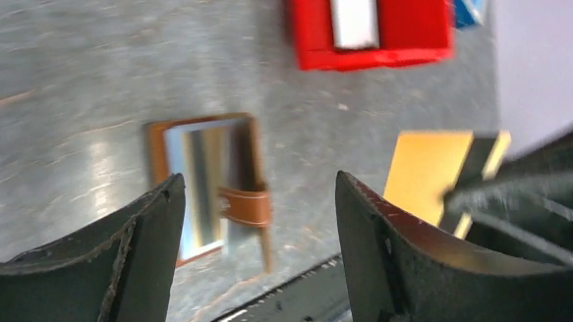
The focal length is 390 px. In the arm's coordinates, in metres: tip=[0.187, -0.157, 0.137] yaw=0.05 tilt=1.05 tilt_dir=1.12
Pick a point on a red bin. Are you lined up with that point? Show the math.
Red bin: at (414, 5)
Spot straight below the gripper: (129, 165)
Offset right in the image ≈ 0.295 m
Offset up in the image ≈ 0.159 m
Image right, in the arm's axes = (cos(yaw), sin(yaw)) = (cos(0.05), sin(0.05)) = (0.999, 0.050)
Image up, in the arm's axes = (-sin(yaw), cos(yaw)) = (-0.050, 0.999)
Move = offset right · image right + offset up · image up = 0.295 · (0.999, 0.050) + 0.159 · (-0.050, 0.999) = (0.287, 0.174) m
Goal = tip + move = (0.187, -0.157) + (0.287, 0.174) = (0.474, 0.017) m
Length of the move = √(0.287² + 0.174²) = 0.336 m
Lined up (within 0.02 m)? 0.336 ≥ 0.02, so no
